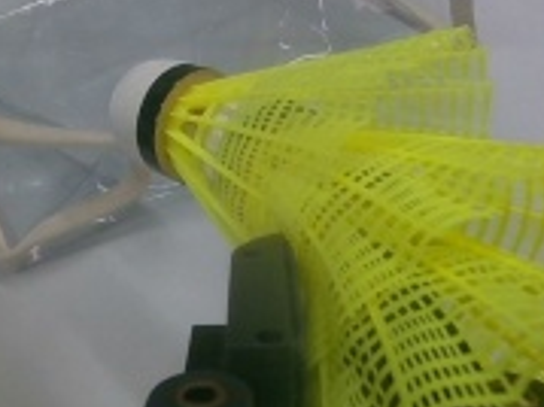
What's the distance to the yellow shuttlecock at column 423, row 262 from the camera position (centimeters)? Somewhere near 9.0 centimeters.
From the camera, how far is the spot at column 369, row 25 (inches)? Estimated at 13.8 inches.
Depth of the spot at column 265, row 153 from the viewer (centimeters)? Estimated at 12.9 centimeters.
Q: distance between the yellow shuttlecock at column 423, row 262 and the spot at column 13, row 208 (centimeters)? Somewhere around 22.9 centimeters.
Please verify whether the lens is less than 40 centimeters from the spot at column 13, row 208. Yes
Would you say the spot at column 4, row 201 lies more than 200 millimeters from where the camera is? Yes
